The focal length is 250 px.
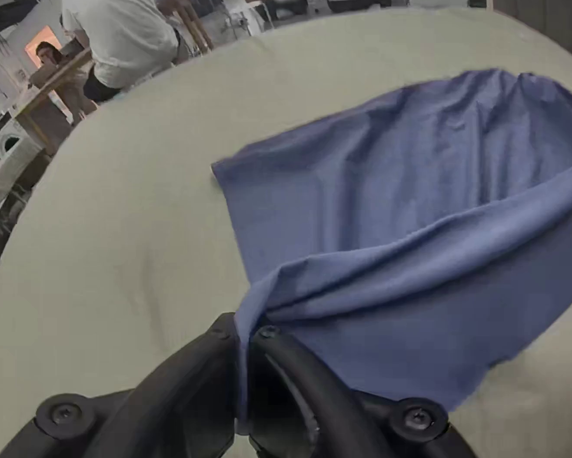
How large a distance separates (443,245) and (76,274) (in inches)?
16.65

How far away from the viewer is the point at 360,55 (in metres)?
0.413

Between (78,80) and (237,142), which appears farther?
(78,80)

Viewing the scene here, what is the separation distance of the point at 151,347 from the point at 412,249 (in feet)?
0.768

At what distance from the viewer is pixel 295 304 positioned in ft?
0.530

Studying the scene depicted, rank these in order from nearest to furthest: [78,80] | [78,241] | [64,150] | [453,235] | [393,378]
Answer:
[393,378], [453,235], [78,241], [64,150], [78,80]

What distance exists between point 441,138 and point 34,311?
61.2 centimetres

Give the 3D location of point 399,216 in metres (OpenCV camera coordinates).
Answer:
(0.091, -0.009, 0.188)

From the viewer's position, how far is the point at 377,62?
0.380m

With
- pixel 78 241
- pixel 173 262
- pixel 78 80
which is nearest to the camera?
pixel 173 262

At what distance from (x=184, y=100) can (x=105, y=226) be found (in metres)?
0.343

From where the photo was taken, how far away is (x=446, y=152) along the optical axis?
0.207m

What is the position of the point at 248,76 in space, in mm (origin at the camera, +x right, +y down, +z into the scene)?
(-69, -325, 459)

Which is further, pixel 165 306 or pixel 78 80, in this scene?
pixel 78 80

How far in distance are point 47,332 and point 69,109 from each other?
2.605m

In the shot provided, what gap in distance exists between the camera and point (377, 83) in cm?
34.0

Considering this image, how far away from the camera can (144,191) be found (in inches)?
12.62

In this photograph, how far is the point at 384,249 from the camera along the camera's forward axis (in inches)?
6.40

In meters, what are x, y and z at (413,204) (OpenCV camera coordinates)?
(0.104, -0.018, 0.187)

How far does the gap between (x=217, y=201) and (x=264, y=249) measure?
0.093 metres

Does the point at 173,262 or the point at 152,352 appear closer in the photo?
the point at 152,352

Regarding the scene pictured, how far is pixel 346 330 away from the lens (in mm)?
154

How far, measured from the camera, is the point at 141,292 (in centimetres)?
22.6
